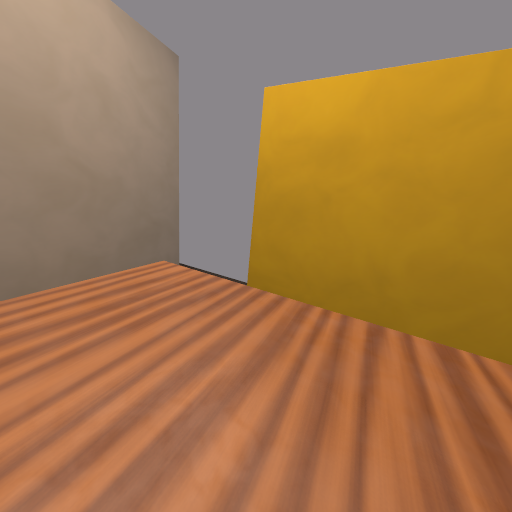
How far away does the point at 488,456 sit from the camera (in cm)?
20.2

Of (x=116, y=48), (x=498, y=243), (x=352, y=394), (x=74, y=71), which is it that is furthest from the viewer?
(x=116, y=48)

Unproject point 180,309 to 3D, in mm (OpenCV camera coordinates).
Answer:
(-147, 104, 405)

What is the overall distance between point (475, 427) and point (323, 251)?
47.25 inches

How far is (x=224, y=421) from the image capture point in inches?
8.30

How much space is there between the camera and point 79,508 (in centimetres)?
14.6

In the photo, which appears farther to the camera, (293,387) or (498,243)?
(498,243)

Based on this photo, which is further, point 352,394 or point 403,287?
point 403,287

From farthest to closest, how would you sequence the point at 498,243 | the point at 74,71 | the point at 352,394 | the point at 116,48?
1. the point at 116,48
2. the point at 74,71
3. the point at 498,243
4. the point at 352,394

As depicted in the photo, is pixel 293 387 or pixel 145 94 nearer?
pixel 293 387

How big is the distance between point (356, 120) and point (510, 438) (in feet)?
4.520

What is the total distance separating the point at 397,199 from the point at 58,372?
4.706 feet

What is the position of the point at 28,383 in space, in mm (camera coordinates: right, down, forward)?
(-252, 141, 230)

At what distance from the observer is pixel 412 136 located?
3.523 ft

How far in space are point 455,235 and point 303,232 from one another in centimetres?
78.7

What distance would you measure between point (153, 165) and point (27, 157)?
0.846 m

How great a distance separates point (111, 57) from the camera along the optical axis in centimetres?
148.4

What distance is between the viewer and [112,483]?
0.523 ft

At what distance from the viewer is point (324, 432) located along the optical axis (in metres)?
0.210

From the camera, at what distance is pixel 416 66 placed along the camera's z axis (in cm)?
101.8

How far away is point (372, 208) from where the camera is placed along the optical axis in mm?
1215

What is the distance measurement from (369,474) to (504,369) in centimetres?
32.4

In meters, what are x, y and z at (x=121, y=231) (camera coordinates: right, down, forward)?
(-1.155, -0.210, 1.789)
